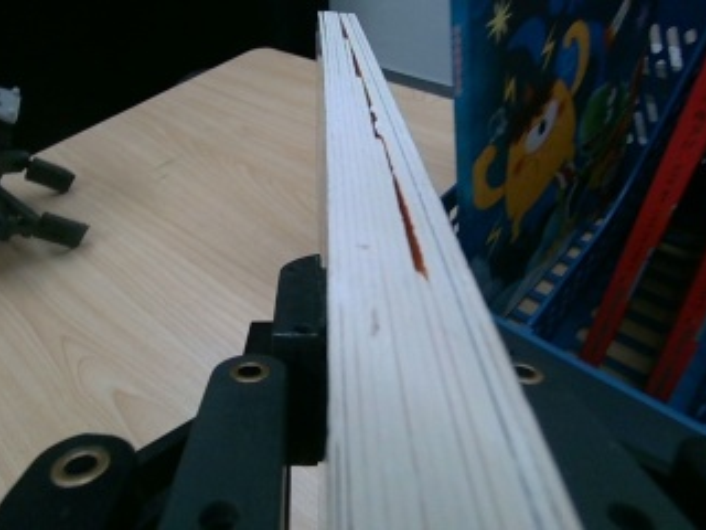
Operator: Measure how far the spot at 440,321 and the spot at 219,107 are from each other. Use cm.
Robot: 57.5 centimeters
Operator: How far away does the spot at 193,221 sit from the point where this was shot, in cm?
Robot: 42.6 centimeters
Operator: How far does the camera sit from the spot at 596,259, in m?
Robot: 0.301 meters
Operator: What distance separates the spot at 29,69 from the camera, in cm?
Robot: 129.7 centimeters
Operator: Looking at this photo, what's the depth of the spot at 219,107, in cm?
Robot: 58.1 centimeters
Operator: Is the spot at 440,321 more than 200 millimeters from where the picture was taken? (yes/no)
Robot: No
